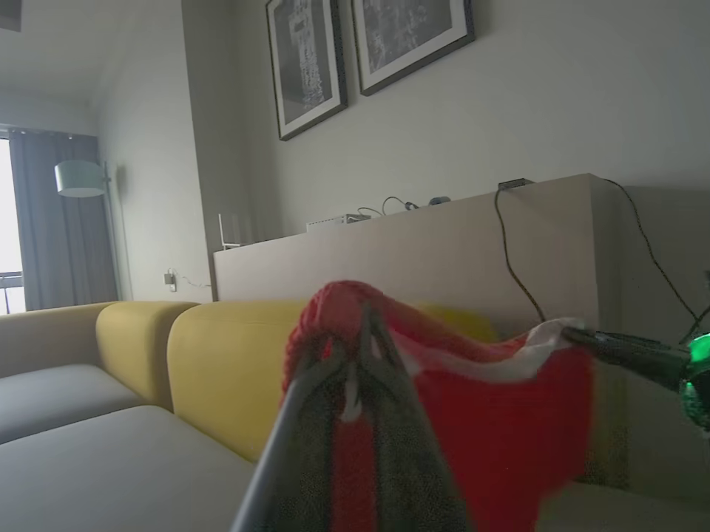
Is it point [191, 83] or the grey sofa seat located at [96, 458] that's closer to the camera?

the grey sofa seat located at [96, 458]

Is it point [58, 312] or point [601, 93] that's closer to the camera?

point [601, 93]

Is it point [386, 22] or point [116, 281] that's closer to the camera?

point [386, 22]

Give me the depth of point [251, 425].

869 millimeters

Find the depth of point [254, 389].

857 millimeters

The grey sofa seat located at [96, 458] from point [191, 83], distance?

1625 millimeters

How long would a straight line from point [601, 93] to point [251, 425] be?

1171 millimeters

